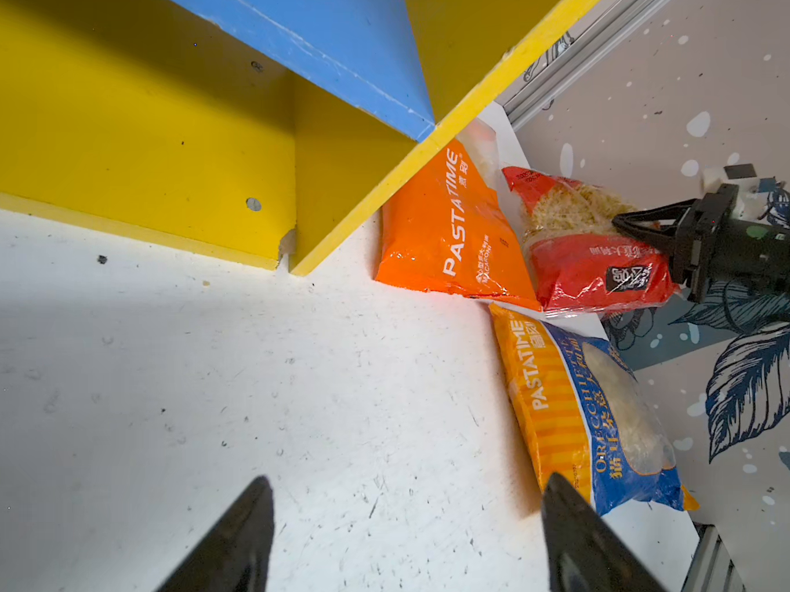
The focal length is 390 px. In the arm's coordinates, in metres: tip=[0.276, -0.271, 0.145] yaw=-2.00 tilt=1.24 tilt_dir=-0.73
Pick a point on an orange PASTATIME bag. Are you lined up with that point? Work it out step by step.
Orange PASTATIME bag: at (449, 238)
Spot straight below the gripper: (204, 540)
Error right in the picture ≈ 0.135 m
Error up in the picture ≈ 0.216 m
Picture right, in the arm's axes = (cos(yaw), sin(yaw)) = (cos(-2.00), sin(-2.00)) = (-0.416, -0.909)
Picture up, in the arm's axes = (-sin(yaw), cos(yaw)) = (0.909, -0.416)
Move = error right × picture right + error up × picture up = 0.135 × (-0.416, -0.909) + 0.216 × (0.909, -0.416) = (0.140, -0.213) m
Goal = tip + move = (0.276, -0.271) + (0.140, -0.213) = (0.416, -0.484) m
Length of the move = √(0.140² + (-0.213)²) = 0.255 m
Lined up (within 0.02 m)? 0.255 ≥ 0.02, so no
